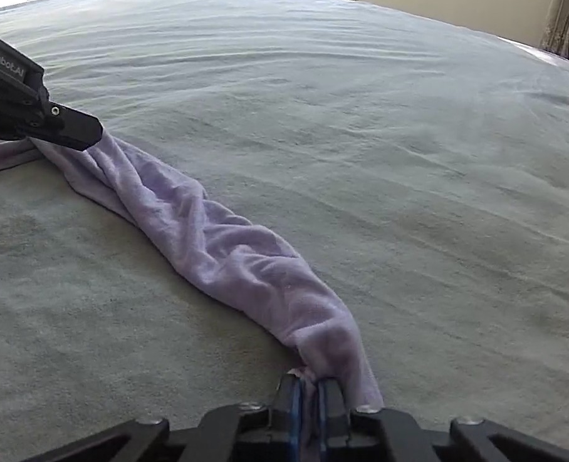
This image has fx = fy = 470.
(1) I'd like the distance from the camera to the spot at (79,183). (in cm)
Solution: 28.3 cm
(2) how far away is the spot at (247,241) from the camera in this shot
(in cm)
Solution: 23.6 cm
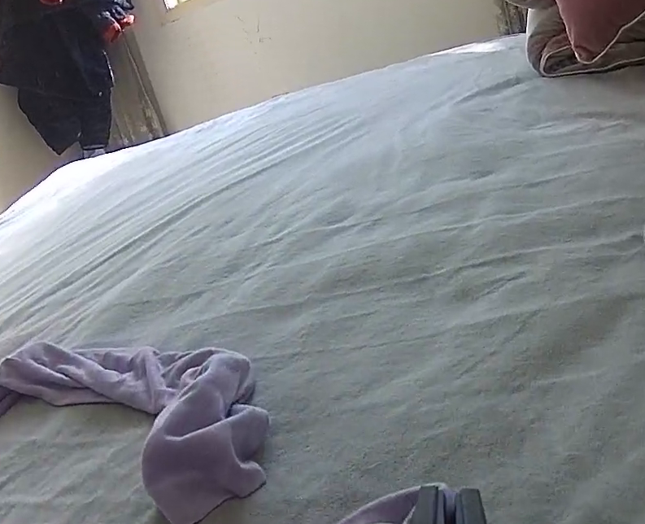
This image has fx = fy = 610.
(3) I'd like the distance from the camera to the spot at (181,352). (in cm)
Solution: 39.6 cm
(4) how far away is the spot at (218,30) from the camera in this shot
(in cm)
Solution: 258.1 cm
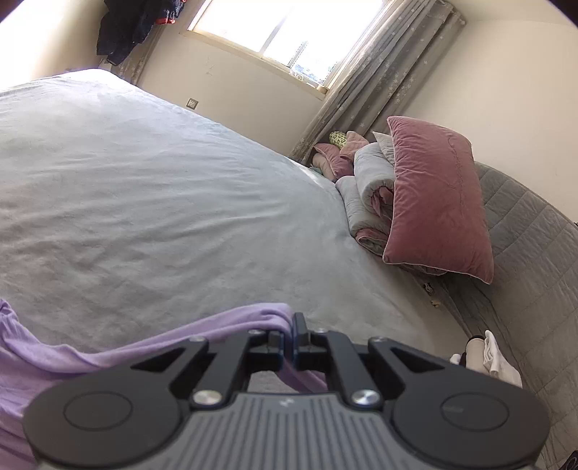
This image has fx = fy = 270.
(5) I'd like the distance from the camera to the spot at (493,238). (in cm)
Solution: 92.6 cm
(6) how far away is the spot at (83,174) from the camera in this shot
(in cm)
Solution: 40.9 cm
